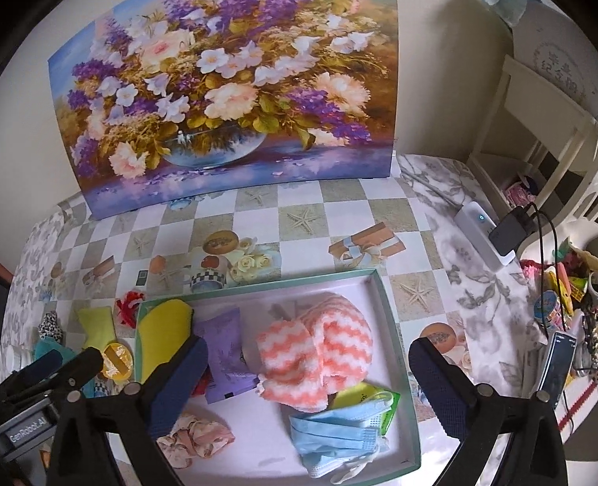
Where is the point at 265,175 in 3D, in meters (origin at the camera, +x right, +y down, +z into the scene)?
(-0.054, -0.108, 0.371)

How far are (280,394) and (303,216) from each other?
243 millimetres

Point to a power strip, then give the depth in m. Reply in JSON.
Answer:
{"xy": [482, 233], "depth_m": 0.283}

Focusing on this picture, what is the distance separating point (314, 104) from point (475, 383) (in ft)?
1.40

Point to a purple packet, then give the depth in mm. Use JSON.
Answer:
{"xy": [222, 355], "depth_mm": 206}

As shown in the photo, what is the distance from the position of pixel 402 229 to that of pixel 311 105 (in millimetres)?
219

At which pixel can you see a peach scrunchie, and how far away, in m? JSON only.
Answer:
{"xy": [195, 441], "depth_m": 0.163}

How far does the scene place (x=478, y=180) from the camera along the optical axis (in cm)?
39.4

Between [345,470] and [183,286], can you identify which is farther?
[183,286]

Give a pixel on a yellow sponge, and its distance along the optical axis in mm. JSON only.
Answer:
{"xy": [164, 331], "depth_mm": 210}

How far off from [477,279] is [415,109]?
32.3 centimetres

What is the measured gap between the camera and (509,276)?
271 millimetres

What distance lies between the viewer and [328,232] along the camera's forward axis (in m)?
0.32

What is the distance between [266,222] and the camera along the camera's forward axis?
33.8 centimetres

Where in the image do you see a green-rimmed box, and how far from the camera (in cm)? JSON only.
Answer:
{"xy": [396, 336], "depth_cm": 21.8}

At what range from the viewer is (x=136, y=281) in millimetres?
299

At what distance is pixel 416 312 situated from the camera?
0.26m

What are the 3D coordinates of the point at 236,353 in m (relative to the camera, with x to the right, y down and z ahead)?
(-0.066, 0.114, 0.226)

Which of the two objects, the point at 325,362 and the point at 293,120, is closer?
the point at 325,362

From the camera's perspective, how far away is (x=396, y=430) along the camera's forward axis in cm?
17.9

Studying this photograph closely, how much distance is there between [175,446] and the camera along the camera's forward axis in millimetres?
150

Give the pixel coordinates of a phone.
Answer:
(556, 367)
